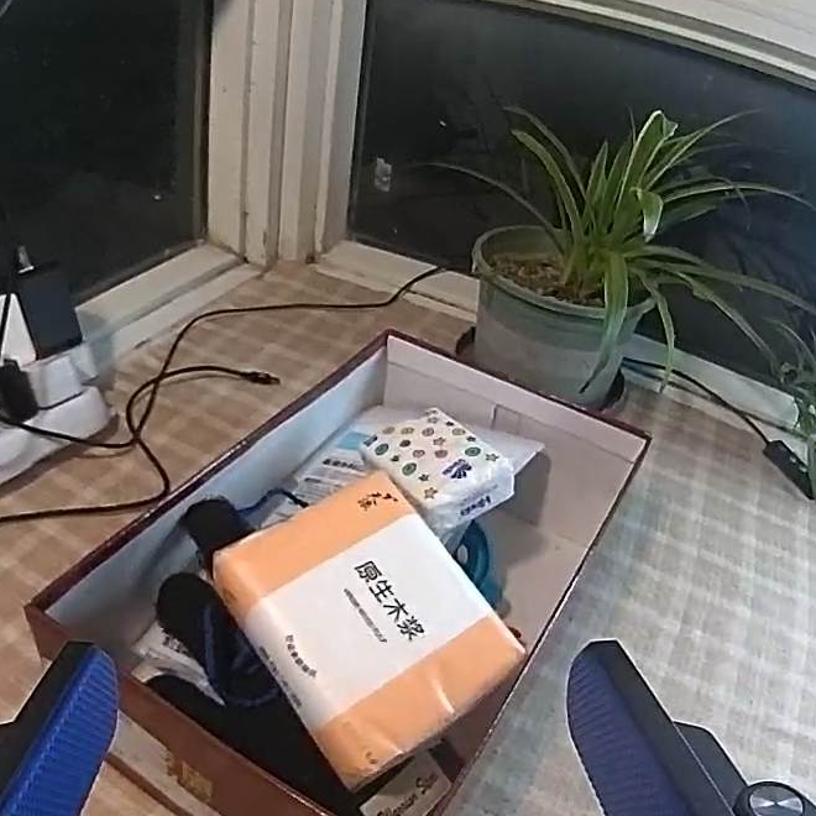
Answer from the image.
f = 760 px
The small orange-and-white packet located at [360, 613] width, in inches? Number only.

3.5

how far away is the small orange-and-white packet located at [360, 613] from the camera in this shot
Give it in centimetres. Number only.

29.6

